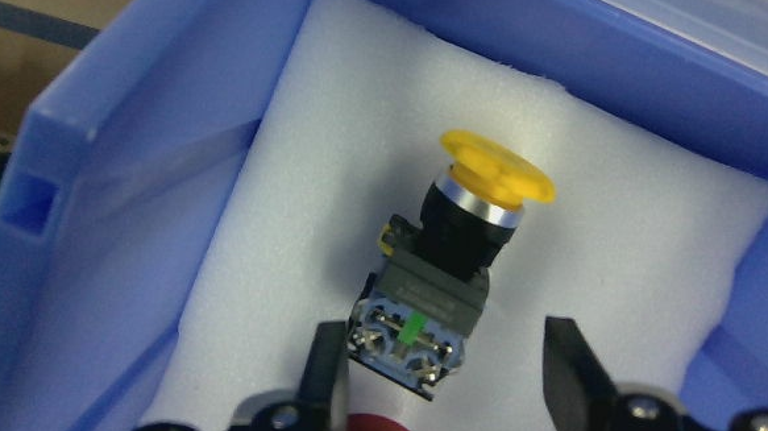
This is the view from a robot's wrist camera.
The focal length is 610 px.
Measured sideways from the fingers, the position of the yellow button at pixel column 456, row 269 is 0.6 cm right.
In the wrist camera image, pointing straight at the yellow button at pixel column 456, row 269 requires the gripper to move up.
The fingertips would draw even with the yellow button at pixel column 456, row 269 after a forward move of 3.4 cm.
